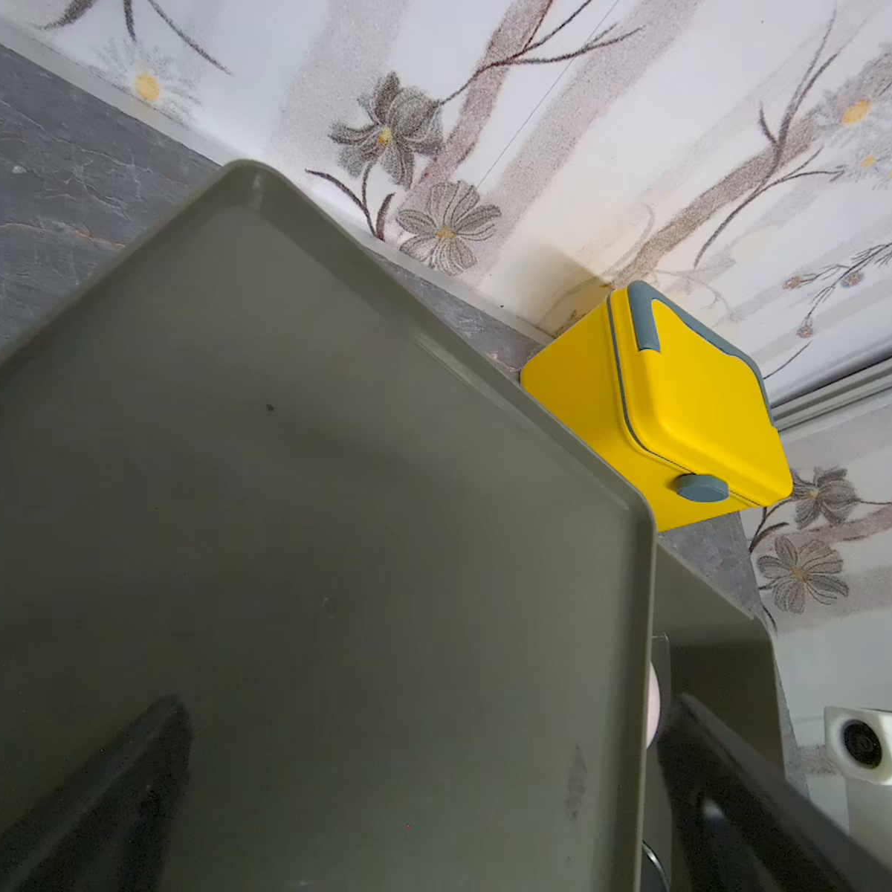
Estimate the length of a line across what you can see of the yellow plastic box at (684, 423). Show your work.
True span ≈ 23.7 cm
Opposite edges: (584, 317), (763, 506)
Span in pixels = √((763 − 584)² + (506 − 317)²) = 260 px
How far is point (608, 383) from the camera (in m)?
0.425
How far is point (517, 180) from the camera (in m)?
0.489
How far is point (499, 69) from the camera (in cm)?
41.0
